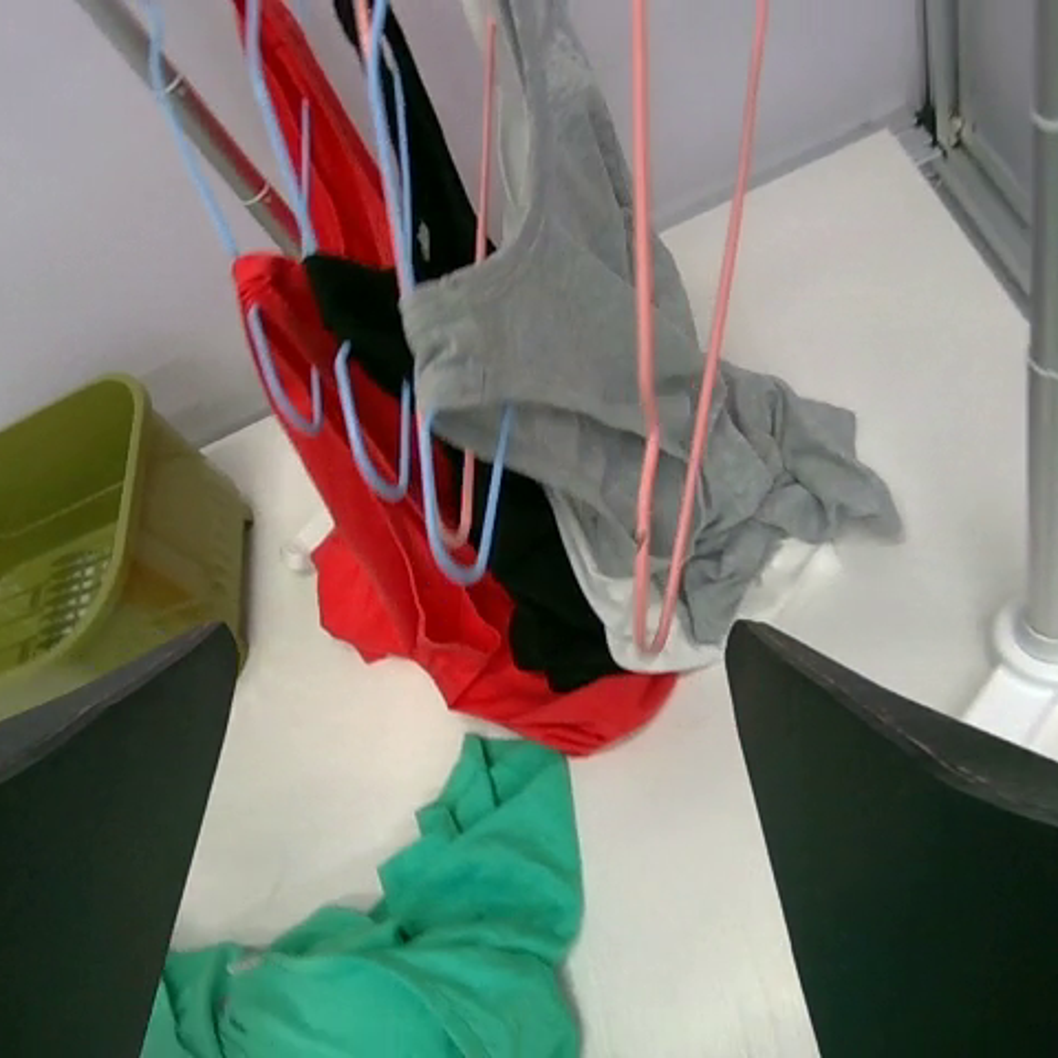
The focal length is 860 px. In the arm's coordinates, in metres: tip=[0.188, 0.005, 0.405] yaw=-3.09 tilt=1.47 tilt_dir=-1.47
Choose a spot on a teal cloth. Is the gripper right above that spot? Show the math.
Teal cloth: pixel (450, 970)
Going straight down, the gripper lands at: (809, 941)
Error right in the picture ≈ -0.180 m
Error up in the picture ≈ -0.011 m
Picture right, in the arm's axes = (cos(yaw), sin(yaw)) = (cos(-3.09), sin(-3.09)) = (-0.999, -0.052)
Picture up, in the arm's axes = (-sin(yaw), cos(yaw)) = (0.052, -0.999)
Move = error right * picture right + error up * picture up = -0.180 * (-0.999, -0.052) + (-0.011) * (0.052, -0.999) = (0.179, 0.020) m
Goal = tip + move = (0.188, 0.005) + (0.179, 0.020) = (0.367, 0.025) m
Length of the move = sqrt(0.179^2 + 0.020^2) = 0.180 m
Lined up (within 0.02 m)? 0.180 >= 0.02, so no
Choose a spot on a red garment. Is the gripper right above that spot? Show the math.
Red garment: pixel (386, 600)
Going straight down, the gripper lands at: (809, 941)
Error right in the picture ≈ -0.205 m
Error up in the picture ≈ 0.200 m
Picture right, in the arm's axes = (cos(yaw), sin(yaw)) = (cos(-3.09), sin(-3.09)) = (-0.999, -0.052)
Picture up, in the arm's axes = (-sin(yaw), cos(yaw)) = (0.052, -0.999)
Move = error right * picture right + error up * picture up = -0.205 * (-0.999, -0.052) + 0.200 * (0.052, -0.999) = (0.215, -0.189) m
Goal = tip + move = (0.188, 0.005) + (0.215, -0.189) = (0.403, -0.184) m
Length of the move = sqrt(0.215^2 + (-0.189)^2) = 0.286 m
Lined up (within 0.02 m)? 0.286 >= 0.02, so no
